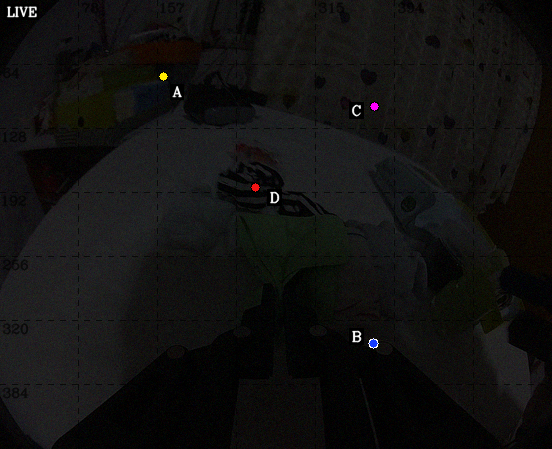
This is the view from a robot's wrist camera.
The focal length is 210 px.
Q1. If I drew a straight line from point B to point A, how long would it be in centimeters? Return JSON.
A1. {"value_cm": 81.1}

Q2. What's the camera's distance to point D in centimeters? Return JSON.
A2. {"value_cm": 15.4}

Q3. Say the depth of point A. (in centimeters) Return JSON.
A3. {"value_cm": 47.2}

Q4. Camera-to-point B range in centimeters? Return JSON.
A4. {"value_cm": 13.3}

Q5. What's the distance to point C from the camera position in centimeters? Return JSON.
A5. {"value_cm": 59.1}

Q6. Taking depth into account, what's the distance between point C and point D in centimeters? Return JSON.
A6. {"value_cm": 70.2}

